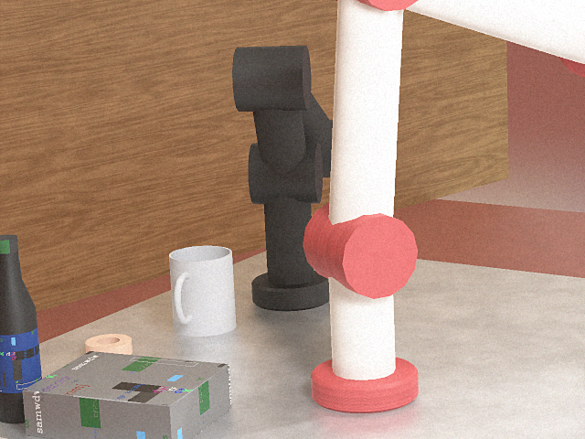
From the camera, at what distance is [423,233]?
6.56m

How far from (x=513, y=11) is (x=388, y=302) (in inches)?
15.21

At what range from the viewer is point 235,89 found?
7.683 ft

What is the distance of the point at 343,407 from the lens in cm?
203.7

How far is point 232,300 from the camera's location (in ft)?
7.87

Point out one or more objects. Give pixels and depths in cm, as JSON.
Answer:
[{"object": "mug", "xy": [202, 291], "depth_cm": 236.4}]

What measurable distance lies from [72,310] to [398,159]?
5.969 ft

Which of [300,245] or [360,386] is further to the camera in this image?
[300,245]

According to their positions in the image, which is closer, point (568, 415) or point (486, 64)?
point (568, 415)

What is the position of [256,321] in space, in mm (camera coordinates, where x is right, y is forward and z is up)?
(-53, 2441, -150)

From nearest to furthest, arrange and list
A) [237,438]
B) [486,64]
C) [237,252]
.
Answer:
[237,438] < [237,252] < [486,64]

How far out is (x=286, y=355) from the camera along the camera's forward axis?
7.469 ft

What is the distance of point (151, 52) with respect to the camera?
5928 millimetres

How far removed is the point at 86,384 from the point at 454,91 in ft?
17.34

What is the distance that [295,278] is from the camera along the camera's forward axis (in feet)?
8.19

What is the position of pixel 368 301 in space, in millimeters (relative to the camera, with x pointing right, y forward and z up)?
(93, 2029, -100)

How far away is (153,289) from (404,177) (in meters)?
1.50

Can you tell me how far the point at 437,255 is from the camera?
6.21m
